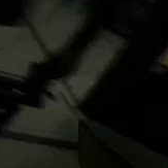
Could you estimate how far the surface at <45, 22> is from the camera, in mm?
3995
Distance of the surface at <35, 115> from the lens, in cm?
245.9
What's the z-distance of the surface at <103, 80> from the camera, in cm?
270.8
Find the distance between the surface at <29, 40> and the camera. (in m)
3.377
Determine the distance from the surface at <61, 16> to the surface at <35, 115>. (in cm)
226.8
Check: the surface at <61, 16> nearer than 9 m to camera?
yes
